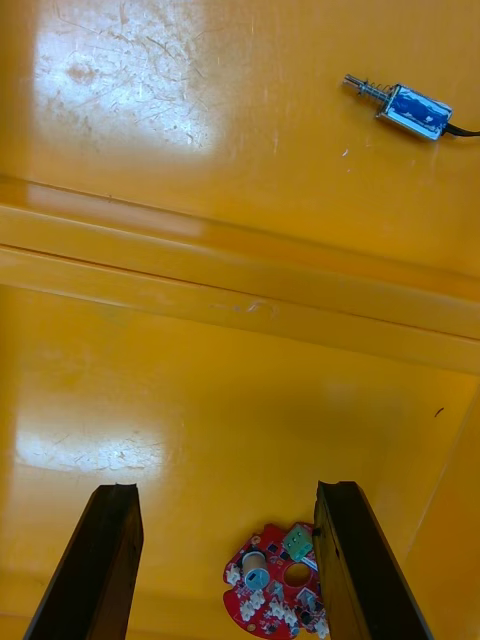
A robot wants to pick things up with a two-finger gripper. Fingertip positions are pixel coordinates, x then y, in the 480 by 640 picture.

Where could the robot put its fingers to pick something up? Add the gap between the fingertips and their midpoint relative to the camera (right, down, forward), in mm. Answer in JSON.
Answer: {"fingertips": [[376, 145], [413, 68]], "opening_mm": 38, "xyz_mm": [80, -99, 190]}

